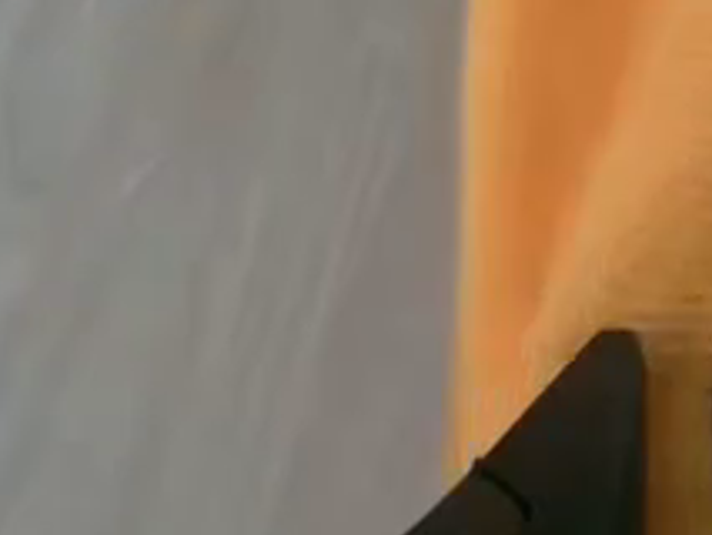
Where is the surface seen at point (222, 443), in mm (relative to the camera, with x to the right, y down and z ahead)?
(-17, 23, 150)

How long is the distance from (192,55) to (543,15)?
0.065 m

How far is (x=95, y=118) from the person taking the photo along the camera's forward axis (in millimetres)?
177

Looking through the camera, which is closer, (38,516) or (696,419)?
(696,419)

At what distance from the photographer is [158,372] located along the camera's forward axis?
0.156 m

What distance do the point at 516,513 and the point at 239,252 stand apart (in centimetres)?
9.8

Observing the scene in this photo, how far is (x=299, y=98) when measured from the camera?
17.0 centimetres

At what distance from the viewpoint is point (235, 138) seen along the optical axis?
0.170 meters

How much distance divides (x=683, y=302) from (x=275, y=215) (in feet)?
0.236

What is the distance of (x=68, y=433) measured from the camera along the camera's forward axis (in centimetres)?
15.6

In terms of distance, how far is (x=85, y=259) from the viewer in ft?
0.547

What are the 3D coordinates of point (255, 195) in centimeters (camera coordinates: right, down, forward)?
(-1.4, -1.1, 16.4)

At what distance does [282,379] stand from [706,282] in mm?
65

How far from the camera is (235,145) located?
169 mm

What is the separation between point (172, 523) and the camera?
147 millimetres

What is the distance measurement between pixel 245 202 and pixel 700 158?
75 millimetres

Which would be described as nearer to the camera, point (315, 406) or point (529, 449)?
point (529, 449)

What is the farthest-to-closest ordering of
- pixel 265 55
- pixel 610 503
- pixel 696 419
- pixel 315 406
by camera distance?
1. pixel 265 55
2. pixel 315 406
3. pixel 696 419
4. pixel 610 503

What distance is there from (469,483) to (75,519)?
0.090m

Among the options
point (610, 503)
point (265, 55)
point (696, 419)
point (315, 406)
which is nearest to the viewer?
point (610, 503)

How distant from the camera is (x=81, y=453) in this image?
0.154 metres

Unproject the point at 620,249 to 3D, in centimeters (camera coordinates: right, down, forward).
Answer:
(2.7, -0.2, 10.8)

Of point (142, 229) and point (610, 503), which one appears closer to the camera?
point (610, 503)
